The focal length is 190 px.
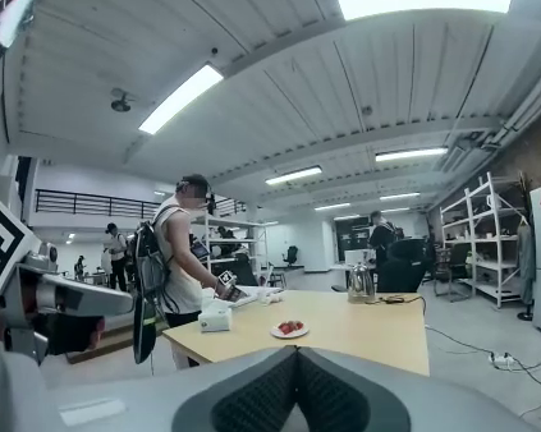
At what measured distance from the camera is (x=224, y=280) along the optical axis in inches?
41.80

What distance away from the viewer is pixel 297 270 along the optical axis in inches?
205.42

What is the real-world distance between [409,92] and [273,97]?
64.90 inches

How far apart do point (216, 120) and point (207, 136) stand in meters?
0.38

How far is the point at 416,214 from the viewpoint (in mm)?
4187

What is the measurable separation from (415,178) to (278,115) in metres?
3.58

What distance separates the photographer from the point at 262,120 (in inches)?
102.94

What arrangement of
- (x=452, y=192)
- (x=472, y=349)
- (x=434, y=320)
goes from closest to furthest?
(x=472, y=349)
(x=434, y=320)
(x=452, y=192)

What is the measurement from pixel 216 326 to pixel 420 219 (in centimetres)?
528.2

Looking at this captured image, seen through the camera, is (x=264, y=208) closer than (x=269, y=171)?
No

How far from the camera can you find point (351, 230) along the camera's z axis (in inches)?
196.13

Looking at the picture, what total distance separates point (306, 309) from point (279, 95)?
228.4cm

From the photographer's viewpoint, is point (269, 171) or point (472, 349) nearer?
point (472, 349)

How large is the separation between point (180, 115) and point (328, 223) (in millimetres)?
4121

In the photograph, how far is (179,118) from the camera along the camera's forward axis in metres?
2.38

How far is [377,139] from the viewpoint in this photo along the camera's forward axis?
263.4 cm

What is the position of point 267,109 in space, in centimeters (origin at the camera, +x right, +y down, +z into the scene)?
(-6.0, -135.8, 239.6)

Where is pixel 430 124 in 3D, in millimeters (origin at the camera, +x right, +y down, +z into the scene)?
(2266, -1478, 2227)

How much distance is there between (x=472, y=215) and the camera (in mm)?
2360

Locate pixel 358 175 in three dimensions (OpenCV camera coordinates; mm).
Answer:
(2098, -1036, 4418)

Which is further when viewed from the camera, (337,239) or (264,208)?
(264,208)

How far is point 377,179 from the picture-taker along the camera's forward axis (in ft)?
13.69

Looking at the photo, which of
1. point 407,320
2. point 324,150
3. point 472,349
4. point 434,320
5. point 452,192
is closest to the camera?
point 407,320
